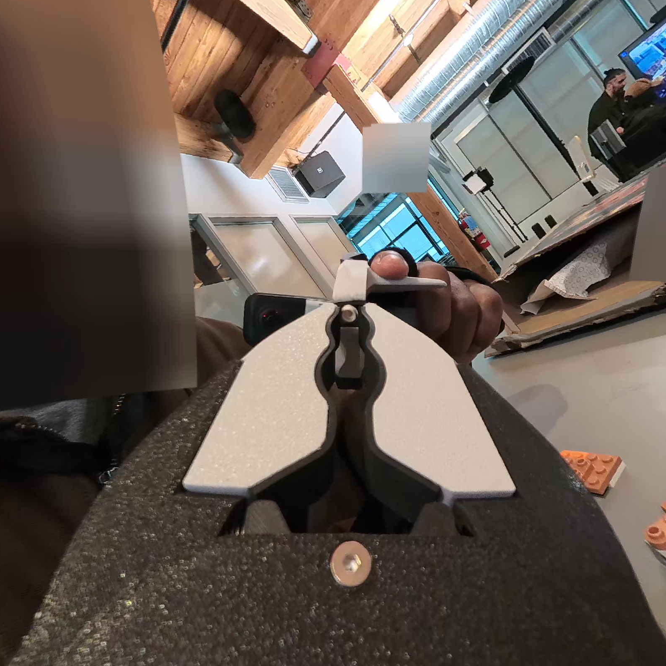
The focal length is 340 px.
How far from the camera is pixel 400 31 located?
12.015 feet

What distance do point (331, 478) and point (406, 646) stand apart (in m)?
0.036

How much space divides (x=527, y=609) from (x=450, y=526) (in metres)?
0.015

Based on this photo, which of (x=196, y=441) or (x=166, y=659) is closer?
(x=166, y=659)

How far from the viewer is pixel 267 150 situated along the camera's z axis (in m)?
3.343

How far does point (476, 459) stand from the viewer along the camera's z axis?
6.9cm

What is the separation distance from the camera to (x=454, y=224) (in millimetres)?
2716

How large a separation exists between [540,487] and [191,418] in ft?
0.246

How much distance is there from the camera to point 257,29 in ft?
9.039

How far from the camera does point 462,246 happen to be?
8.946 ft

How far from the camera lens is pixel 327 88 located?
2.888 m

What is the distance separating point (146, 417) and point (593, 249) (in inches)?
19.49

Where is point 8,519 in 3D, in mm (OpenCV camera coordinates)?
(-159, 91, 177)

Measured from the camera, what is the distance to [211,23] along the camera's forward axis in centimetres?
250.9

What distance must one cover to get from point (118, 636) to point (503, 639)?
49mm

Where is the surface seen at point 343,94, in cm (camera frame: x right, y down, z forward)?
(10.0, -204.0, 284.1)

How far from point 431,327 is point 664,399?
142 millimetres

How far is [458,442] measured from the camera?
0.237ft

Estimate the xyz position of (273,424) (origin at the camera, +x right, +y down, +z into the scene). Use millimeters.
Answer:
(-13, 21, 77)

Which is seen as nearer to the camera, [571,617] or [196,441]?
[571,617]
